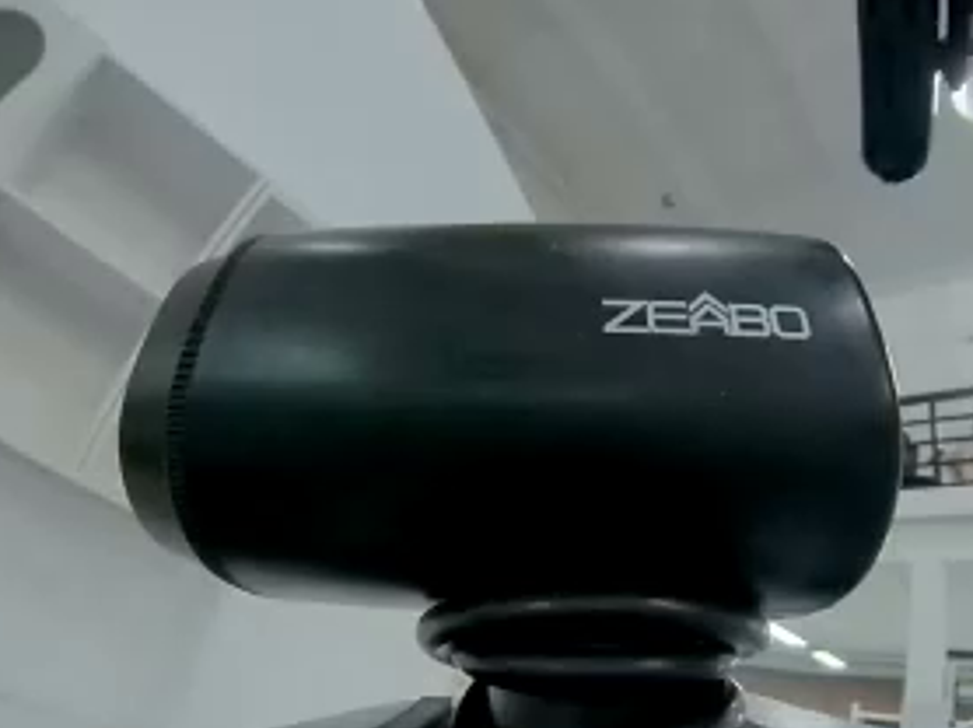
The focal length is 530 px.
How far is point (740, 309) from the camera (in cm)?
8.7
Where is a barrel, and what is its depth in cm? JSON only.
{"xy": [519, 421], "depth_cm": 8.3}
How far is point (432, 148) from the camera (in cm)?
145.4
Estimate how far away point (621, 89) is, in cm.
378.2
